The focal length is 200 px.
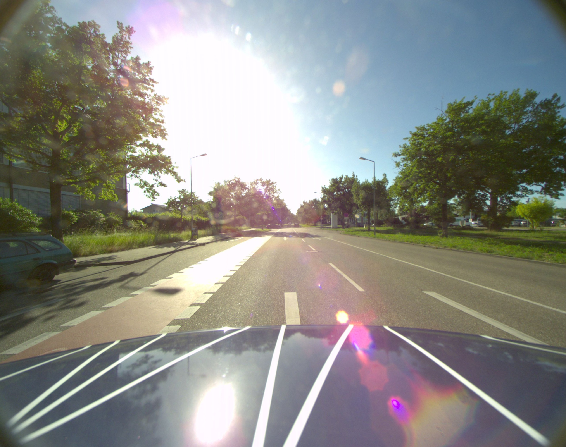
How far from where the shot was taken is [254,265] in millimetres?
7976

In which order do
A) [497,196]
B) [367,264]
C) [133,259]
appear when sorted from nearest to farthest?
[367,264] < [133,259] < [497,196]

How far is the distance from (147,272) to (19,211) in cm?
1007

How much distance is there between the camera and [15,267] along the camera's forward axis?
4.99 m

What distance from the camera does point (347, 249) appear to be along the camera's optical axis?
12.3 m

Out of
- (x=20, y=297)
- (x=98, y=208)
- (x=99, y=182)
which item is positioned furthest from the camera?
(x=98, y=208)

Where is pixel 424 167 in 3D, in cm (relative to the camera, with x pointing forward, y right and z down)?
(1298, 918, -376)

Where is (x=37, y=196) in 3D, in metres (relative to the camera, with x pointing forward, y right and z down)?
(16.27, -20.22, -2.39)

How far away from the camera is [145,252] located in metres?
11.9

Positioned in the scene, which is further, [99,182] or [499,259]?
[99,182]

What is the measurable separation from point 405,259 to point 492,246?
249 inches

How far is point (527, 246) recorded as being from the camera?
10.6 meters

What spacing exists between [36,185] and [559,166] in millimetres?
40017

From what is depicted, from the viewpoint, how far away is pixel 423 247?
1339cm

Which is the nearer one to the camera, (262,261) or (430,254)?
(262,261)

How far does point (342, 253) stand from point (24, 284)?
11.3 metres

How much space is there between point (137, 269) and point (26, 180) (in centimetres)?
1706

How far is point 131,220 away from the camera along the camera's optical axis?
25122mm

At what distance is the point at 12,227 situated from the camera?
10190 millimetres

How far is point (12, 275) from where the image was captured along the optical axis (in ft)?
16.1

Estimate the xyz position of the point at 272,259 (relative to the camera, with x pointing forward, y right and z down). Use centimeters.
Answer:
(913, -51, 154)

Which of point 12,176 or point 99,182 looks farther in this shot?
point 12,176

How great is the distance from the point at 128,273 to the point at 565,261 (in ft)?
54.1
